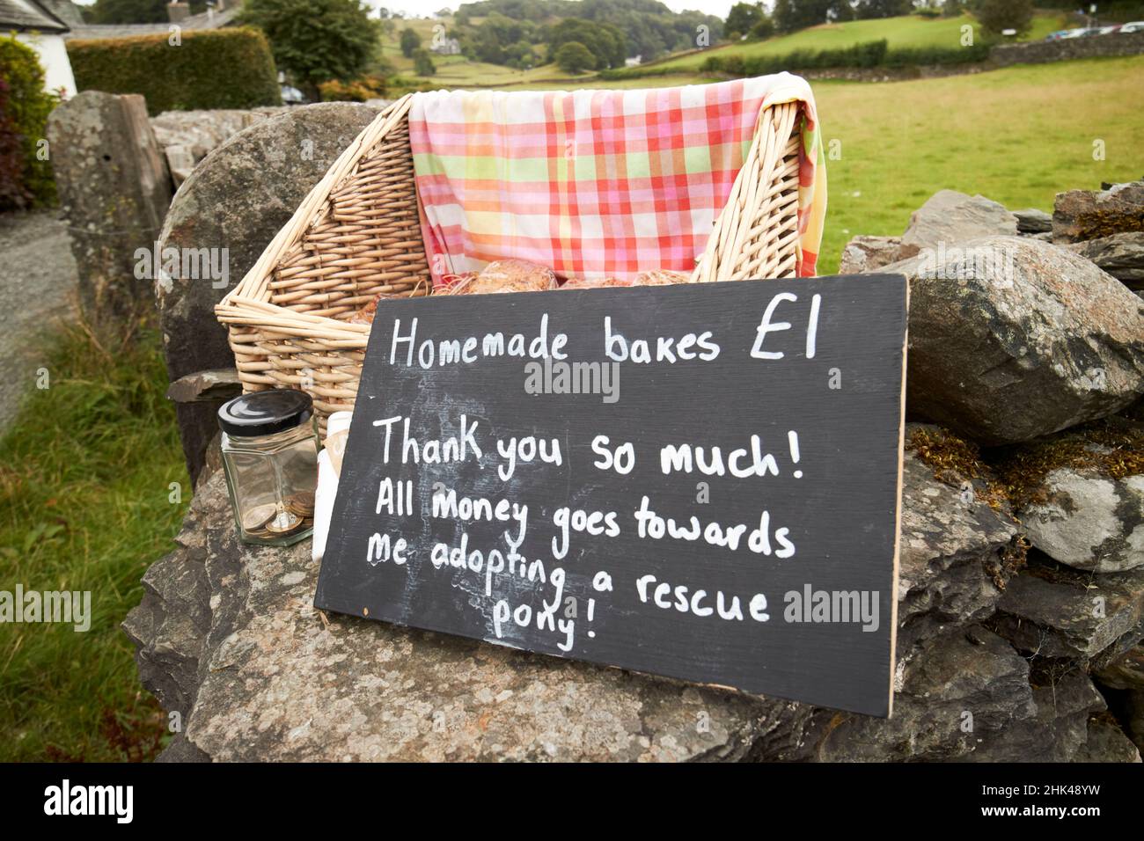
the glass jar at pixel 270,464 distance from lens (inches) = 26.1
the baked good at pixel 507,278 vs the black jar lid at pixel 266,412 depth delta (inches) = 8.5
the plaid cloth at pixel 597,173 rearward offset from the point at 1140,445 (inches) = 8.0
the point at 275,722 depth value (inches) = 19.7
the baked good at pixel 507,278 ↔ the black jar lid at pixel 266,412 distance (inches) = 11.8
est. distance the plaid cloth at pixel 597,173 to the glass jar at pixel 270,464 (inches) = 17.4
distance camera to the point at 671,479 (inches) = 20.0
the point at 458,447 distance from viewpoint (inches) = 22.7
